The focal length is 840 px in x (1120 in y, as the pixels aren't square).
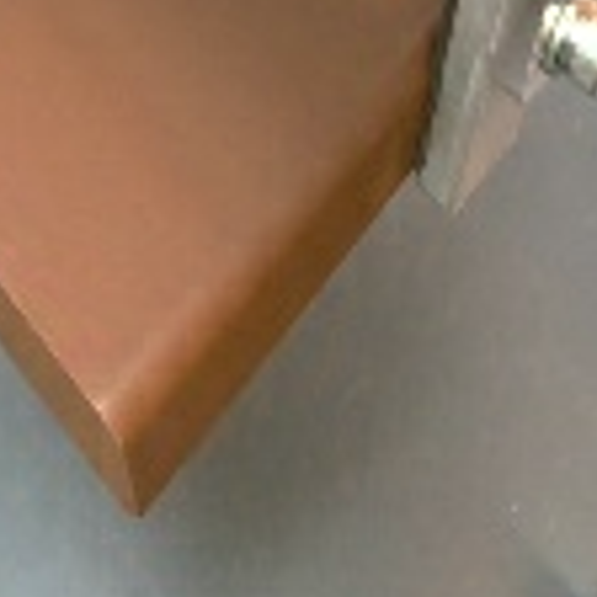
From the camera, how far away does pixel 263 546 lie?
19.9 centimetres

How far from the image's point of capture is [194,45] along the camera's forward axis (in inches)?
4.93

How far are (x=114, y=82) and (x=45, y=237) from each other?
0.021 m

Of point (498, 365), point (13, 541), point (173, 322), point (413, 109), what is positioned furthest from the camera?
point (498, 365)

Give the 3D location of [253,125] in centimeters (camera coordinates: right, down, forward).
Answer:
(-0.7, -1.9, 12.1)

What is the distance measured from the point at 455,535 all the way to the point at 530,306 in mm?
52

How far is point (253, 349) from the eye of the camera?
0.402 feet

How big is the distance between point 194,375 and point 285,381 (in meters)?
0.104

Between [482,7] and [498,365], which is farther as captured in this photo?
[498,365]

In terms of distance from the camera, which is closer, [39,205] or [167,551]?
[39,205]

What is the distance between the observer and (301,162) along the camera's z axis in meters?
0.119

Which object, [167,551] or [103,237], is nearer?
[103,237]

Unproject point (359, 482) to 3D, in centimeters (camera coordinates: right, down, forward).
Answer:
(1.4, 3.2, 20.6)

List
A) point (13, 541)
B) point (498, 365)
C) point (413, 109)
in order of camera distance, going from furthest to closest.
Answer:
point (498, 365) > point (13, 541) > point (413, 109)

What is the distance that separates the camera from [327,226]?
0.412 ft

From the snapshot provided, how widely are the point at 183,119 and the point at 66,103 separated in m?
0.018

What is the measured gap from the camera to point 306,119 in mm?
122

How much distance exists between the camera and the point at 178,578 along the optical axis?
0.640ft

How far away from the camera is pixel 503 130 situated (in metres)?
0.136

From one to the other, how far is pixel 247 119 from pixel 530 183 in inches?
5.55

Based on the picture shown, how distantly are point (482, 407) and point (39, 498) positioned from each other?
0.109 meters

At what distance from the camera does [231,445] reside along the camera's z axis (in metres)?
0.207

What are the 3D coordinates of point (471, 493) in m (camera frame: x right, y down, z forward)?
(0.041, 0.034, 0.207)
